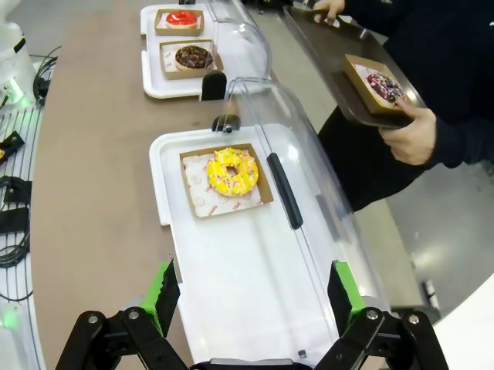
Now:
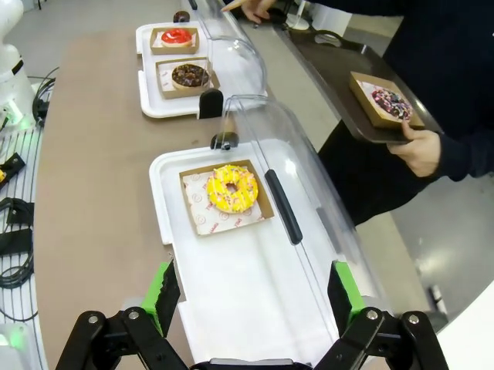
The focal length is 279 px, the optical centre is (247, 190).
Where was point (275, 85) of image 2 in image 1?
[278, 72]
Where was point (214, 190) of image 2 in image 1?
[214, 173]
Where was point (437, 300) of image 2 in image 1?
[430, 295]
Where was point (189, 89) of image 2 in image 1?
[192, 70]
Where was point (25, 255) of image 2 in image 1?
[21, 234]
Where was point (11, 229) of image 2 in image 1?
[8, 207]
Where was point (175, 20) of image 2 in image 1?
[181, 2]
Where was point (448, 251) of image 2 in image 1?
[442, 246]
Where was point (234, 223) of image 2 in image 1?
[233, 207]
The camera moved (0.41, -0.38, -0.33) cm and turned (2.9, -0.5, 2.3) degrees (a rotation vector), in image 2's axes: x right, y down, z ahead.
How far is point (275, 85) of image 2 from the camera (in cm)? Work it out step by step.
In image 1: (278, 72)
Lens distortion: too large to triangulate
Depth by eye ≈ 218.5 cm
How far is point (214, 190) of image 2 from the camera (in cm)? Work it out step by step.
In image 1: (214, 173)
Lens distortion: small
Without the rotation = (214, 173) rotated by (-2.9, 0.5, -2.3) degrees = (216, 188)
Parallax in x = 216 - 214 = 2 px, too small to triangulate
Depth by eye ≈ 49.4 cm
